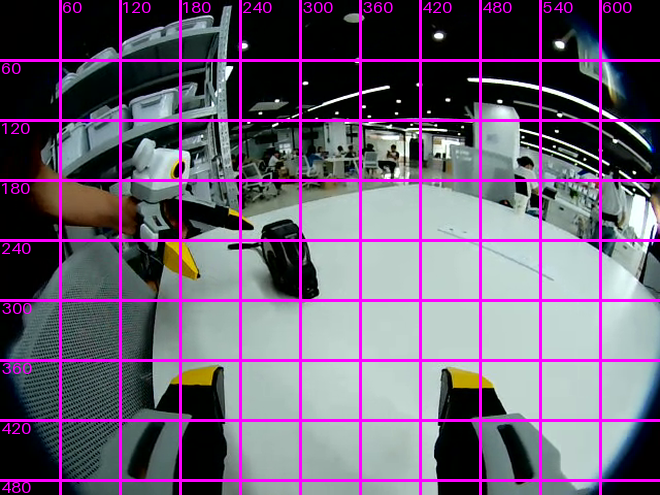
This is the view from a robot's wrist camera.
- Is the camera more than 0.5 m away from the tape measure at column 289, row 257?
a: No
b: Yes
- a
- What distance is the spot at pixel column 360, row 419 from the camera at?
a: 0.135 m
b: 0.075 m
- a
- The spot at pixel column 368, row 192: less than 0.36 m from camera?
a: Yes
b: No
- b
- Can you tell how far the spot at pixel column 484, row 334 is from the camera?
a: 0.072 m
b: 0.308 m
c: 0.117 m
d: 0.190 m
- d
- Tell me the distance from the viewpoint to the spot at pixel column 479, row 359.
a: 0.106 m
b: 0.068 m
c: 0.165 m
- c
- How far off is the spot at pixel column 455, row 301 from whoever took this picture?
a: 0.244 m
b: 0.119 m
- a
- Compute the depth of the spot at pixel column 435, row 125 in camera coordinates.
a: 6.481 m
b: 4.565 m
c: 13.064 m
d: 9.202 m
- b
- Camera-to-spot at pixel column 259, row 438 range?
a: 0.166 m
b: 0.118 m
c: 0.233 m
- b
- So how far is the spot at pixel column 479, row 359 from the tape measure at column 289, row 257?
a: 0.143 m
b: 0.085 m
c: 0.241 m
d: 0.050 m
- c
